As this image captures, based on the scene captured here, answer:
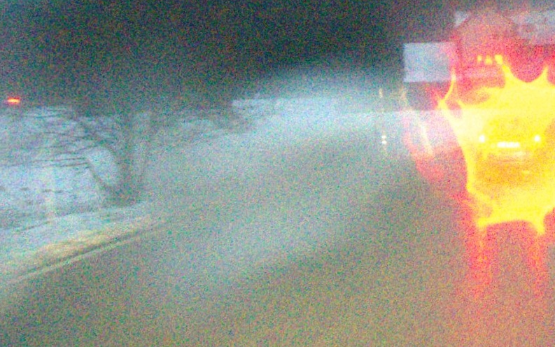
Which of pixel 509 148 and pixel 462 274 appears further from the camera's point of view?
pixel 509 148

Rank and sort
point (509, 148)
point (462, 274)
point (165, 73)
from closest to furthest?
point (462, 274) < point (509, 148) < point (165, 73)

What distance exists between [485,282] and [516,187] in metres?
14.6

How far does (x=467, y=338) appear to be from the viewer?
8.17 metres

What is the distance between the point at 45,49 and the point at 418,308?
2712 cm

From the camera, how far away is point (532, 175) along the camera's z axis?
25.0 m

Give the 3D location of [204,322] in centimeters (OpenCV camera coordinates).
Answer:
(-55, 110, 898)

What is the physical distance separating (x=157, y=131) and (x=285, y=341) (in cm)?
2930

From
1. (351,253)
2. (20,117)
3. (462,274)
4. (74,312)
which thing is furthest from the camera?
(20,117)

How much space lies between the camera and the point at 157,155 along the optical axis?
3883cm

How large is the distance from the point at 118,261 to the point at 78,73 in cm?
2296

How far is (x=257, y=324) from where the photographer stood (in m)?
8.76

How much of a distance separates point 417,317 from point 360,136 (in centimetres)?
2778

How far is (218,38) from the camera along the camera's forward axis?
123 feet

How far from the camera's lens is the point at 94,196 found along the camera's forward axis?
45.8 meters

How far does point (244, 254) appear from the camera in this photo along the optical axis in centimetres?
1296

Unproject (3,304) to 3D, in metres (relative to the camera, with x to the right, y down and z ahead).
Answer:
(-2.23, 1.03, 9.78)

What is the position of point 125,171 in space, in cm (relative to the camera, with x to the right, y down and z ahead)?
(-489, -9, 3797)

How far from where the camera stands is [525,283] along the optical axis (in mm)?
10992

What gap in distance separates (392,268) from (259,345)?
4503mm

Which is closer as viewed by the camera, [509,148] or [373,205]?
[373,205]

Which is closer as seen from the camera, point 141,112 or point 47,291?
point 47,291

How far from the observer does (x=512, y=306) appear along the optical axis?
9.54 m
